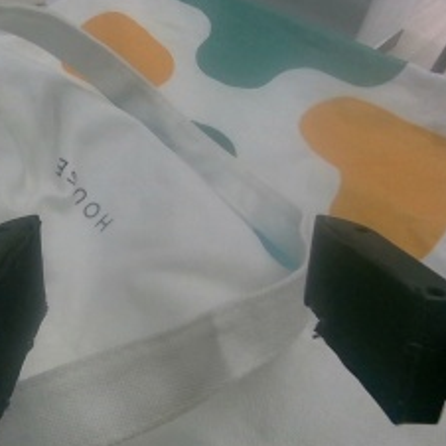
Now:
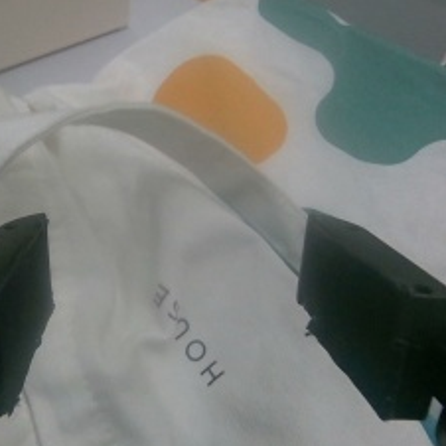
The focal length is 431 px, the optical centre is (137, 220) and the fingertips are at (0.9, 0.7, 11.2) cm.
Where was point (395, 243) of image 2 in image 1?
[256, 140]
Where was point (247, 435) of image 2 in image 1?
[131, 264]
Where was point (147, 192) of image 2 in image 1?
[51, 95]
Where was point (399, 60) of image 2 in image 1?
[259, 13]
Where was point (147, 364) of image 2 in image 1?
[50, 216]
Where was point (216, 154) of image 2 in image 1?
[105, 61]
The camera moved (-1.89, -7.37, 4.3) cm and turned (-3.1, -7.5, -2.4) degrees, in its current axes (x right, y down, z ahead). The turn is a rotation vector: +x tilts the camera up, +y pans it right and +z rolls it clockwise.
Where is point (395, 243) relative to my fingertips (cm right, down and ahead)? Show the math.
Same point in image 1: (256, 140)
Lens distortion: small
With the camera's turn undone = (256, 140) rotated by (3.1, 7.5, 2.4) degrees = (325, 118)
Disparity in y = 118 - 243 = -125 px
Pixels from centre = 118 - 220 = -102 px
Depth = (focal length * move down - pixels from centre * move ahead) / disparity = (431 * (-7.37) - (-102) * 4.3) / (-125) = (-3176.47 - (-438.6)) / (-125) = -2737.87 / (-125) = 21.9 cm
Right of the camera: about 13.3 cm
Down from the camera: about 1.2 cm
Offset = (right, down, depth) - fingertips = (13.3, 1.2, 21.9) - (0.9, 0.7, 11.2) = (12.4, 0.5, 10.7) cm
Between the fingers? no
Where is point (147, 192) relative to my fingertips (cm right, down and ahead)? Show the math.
Same point in image 1: (51, 95)
Lens distortion: small
With the camera's turn undone = (51, 95) rotated by (3.1, 7.5, 2.4) degrees = (113, 69)
Disparity in y = 69 - 192 = -123 px
Pixels from centre = 69 - 220 = -151 px
Depth = (focal length * move down - pixels from centre * move ahead) / disparity = (431 * (-7.37) - (-151) * 4.3) / (-123) = (-3176.47 - (-649.3)) / (-123) = -2527.17 / (-123) = 20.5 cm
Right of the camera = (x - centre x) * depth / focal length = (147 - 137) * 20.5 / 431 = 0.5 cm
Down from the camera = (y - centre y) * depth / focal length = (192 - 220) * 20.5 / 431 = -1.3 cm
Offset = (right, down, depth) - fingertips = (0.5, -1.3, 20.5) - (0.9, 0.7, 11.2) = (-0.4, -2.0, 9.3) cm
Between the fingers? no
